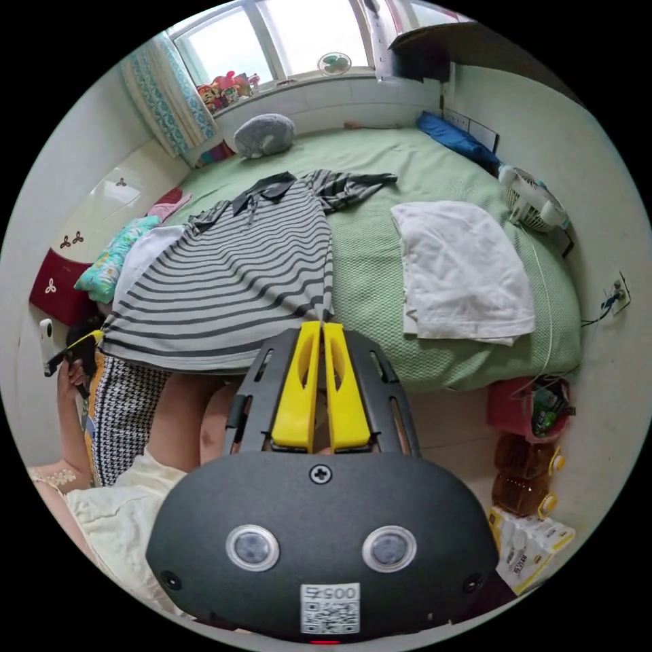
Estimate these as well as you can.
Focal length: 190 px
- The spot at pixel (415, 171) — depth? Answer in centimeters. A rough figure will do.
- 53 centimeters
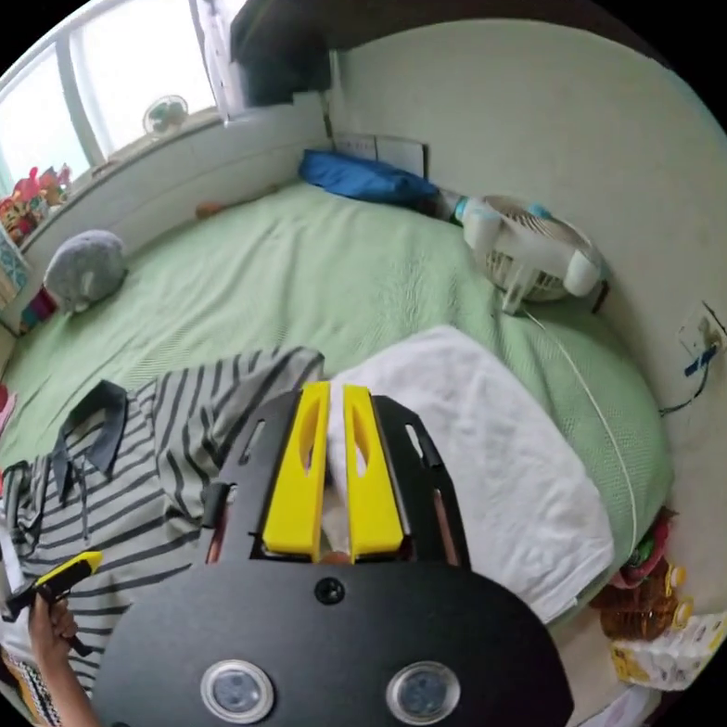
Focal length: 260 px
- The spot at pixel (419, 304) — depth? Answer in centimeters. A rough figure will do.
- 44 centimeters
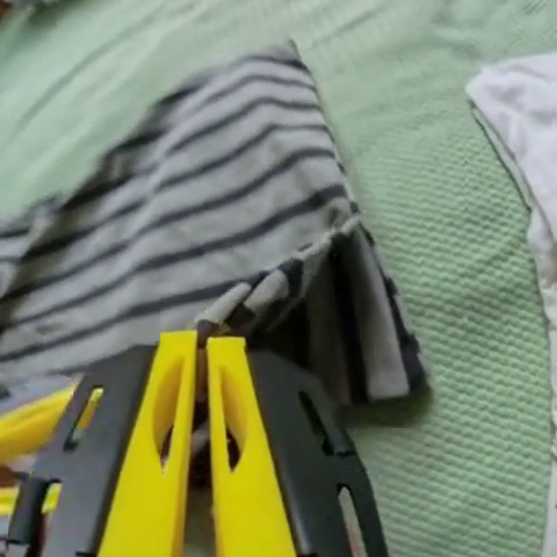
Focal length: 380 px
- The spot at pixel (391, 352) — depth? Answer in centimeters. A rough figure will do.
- 24 centimeters
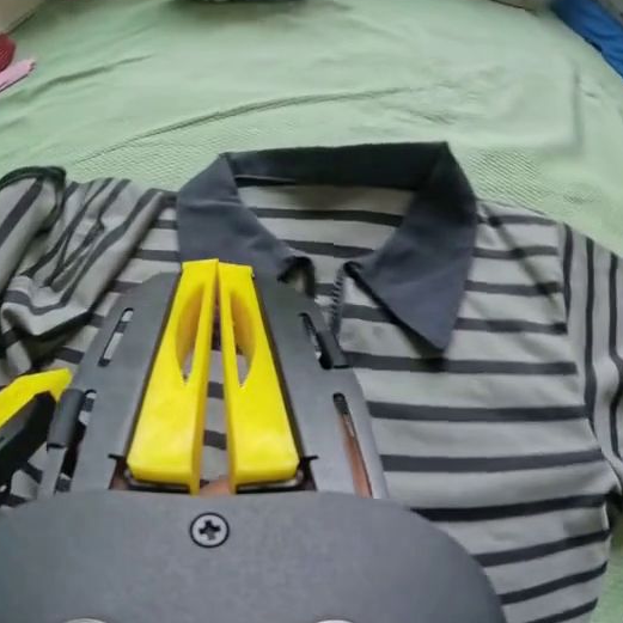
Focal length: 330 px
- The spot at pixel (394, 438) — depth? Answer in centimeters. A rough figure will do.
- 23 centimeters
